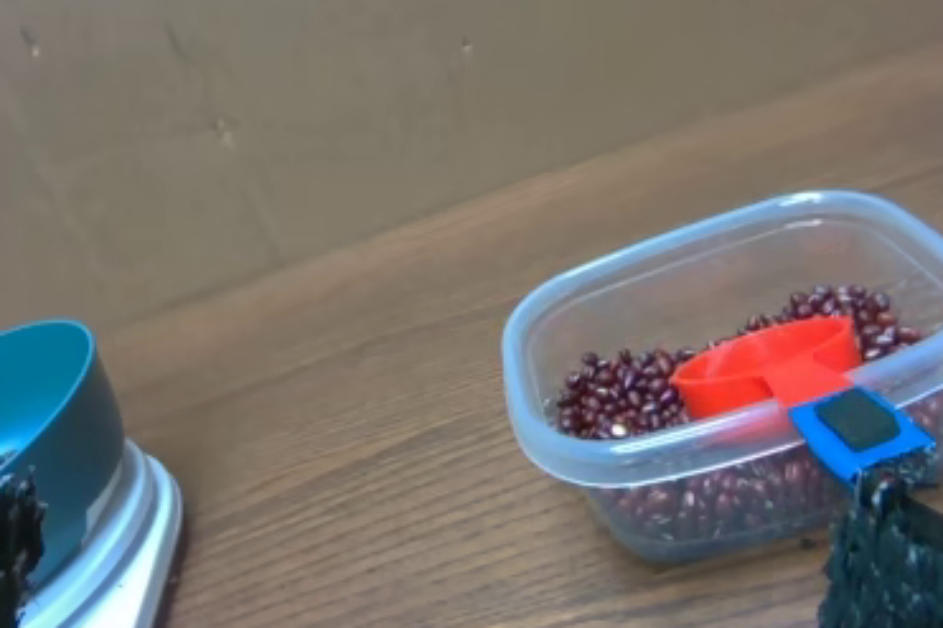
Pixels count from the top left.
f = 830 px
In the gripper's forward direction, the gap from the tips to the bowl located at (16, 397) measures 288 millimetres.
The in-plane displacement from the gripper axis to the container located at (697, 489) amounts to 79 millimetres to the right and 112 millimetres down.
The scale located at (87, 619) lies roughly 314 millimetres from the fingertips.
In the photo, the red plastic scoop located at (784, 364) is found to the right of the gripper.
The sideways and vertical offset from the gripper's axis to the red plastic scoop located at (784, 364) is 111 millimetres to the right and 82 millimetres down.
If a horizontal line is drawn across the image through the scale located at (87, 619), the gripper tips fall above it.
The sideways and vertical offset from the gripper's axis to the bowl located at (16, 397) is 230 millimetres to the left and 199 millimetres down.
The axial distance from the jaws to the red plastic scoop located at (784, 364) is 153 millimetres.
